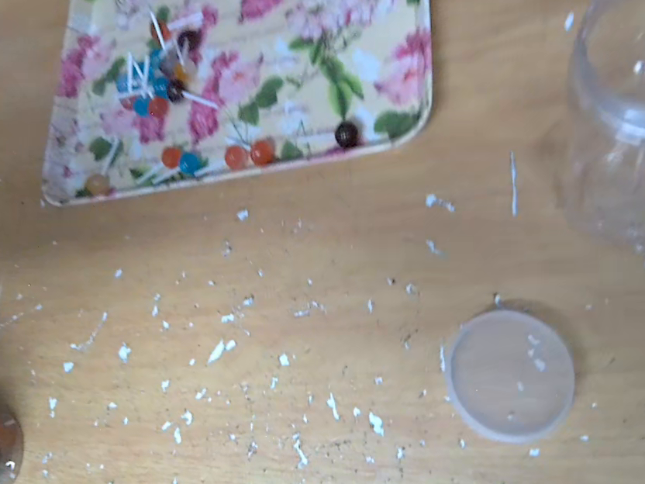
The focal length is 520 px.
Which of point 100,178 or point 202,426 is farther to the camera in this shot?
point 100,178

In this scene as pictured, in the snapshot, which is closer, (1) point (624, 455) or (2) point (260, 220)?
(1) point (624, 455)

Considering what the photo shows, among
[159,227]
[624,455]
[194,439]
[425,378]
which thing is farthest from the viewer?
[159,227]

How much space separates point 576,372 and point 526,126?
0.12 metres

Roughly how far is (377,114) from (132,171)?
0.18 metres

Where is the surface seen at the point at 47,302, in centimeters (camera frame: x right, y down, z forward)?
(-20.8, 4.2, 37.7)

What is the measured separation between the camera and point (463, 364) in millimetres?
255

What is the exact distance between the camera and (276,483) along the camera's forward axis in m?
0.28

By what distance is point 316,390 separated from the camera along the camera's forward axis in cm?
28.3

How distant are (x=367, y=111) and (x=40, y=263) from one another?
0.893ft

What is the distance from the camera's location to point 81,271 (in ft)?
1.22

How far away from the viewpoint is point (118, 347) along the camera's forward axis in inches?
13.44

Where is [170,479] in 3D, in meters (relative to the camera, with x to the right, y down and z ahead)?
(-0.091, 0.132, 0.302)

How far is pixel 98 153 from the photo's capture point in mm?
390

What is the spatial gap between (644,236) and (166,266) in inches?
10.56

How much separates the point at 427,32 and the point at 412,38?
0.02 metres

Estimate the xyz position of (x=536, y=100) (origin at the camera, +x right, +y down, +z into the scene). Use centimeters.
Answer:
(11.0, -6.8, 28.1)

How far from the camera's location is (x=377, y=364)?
276mm

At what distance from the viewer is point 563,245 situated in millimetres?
258

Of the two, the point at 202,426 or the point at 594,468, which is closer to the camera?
the point at 594,468

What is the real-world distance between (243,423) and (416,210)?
148 mm

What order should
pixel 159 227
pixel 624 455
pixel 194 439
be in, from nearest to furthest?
pixel 624 455, pixel 194 439, pixel 159 227

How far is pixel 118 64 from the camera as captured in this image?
40.7 centimetres
